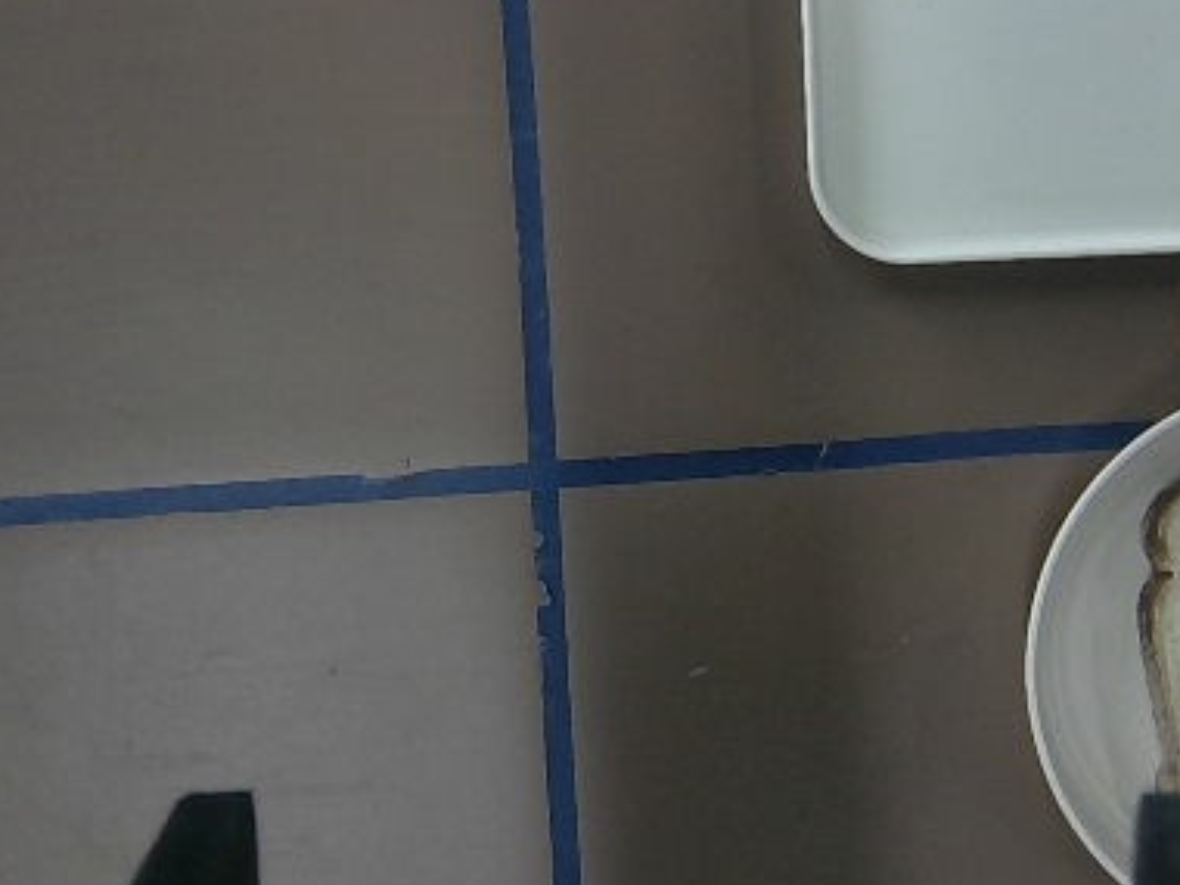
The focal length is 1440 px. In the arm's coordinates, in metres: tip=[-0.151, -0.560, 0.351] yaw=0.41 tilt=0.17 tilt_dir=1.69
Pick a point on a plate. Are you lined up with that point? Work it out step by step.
Plate: at (1082, 684)
Spot straight below the gripper: (573, 519)
Gap right in the image ~ 0.179 m
Gap up in the image ~ -0.062 m
Image right, in the arm's axes = (cos(yaw), sin(yaw)) = (cos(0.41), sin(0.41)) = (0.917, 0.399)
Image up, in the arm's axes = (-sin(yaw), cos(yaw)) = (-0.399, 0.917)
Move = gap right * image right + gap up * image up = 0.179 * (0.917, 0.399) + (-0.062) * (-0.399, 0.917) = (0.189, 0.015) m
Target = tip + move = (-0.151, -0.560) + (0.189, 0.015) = (0.038, -0.545) m
Distance to move = sqrt(0.189**2 + 0.015**2) = 0.190 m
Lined up (within 0.02 m)? 0.190 >= 0.02, so no
